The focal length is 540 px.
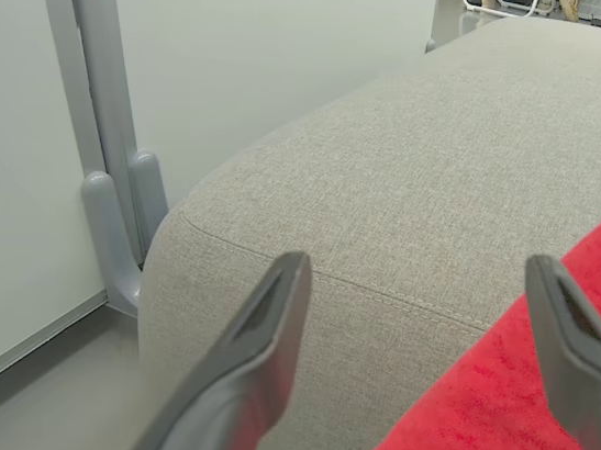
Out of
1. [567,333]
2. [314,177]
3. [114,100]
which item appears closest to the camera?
[567,333]

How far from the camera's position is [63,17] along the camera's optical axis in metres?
0.575

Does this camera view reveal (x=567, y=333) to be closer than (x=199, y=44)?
Yes

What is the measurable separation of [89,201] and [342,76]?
22.51 inches

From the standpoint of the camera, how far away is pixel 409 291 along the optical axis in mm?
328

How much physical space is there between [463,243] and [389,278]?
0.181ft

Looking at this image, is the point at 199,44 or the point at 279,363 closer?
the point at 279,363

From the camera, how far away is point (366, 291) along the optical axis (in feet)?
1.105

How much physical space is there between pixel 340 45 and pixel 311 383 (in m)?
0.795

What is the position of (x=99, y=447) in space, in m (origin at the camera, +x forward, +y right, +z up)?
(0.614, -0.214, -0.241)

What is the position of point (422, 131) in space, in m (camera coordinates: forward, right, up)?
(0.469, 0.109, 0.085)

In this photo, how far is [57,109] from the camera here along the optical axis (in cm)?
60.0

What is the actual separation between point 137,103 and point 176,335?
1.193 feet

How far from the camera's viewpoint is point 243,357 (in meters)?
0.080

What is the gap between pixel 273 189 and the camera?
0.410 m

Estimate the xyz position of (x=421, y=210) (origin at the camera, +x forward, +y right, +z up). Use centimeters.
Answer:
(37.0, 8.5, 1.1)

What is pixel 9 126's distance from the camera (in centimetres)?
56.2

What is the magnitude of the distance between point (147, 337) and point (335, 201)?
18.8 centimetres

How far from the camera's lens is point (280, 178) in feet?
1.376

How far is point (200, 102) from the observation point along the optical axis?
76.7cm

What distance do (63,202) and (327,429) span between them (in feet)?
1.394

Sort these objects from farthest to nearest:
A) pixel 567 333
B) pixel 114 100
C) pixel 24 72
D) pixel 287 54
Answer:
pixel 287 54, pixel 114 100, pixel 24 72, pixel 567 333

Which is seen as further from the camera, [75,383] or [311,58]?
[311,58]
